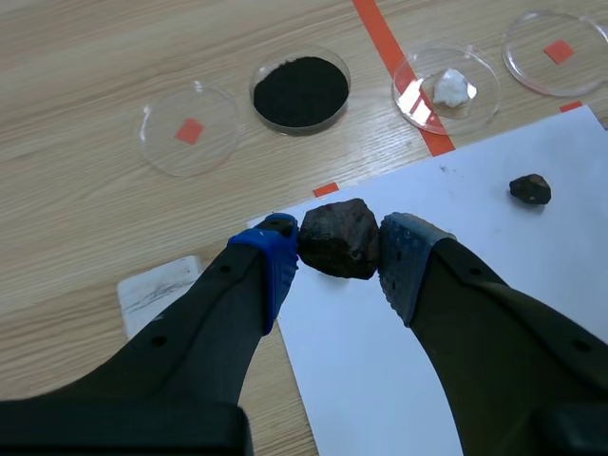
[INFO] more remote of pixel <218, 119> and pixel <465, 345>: pixel <218, 119>
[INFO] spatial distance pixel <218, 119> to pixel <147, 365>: 0.290 m
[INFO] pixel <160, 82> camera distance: 0.345 m
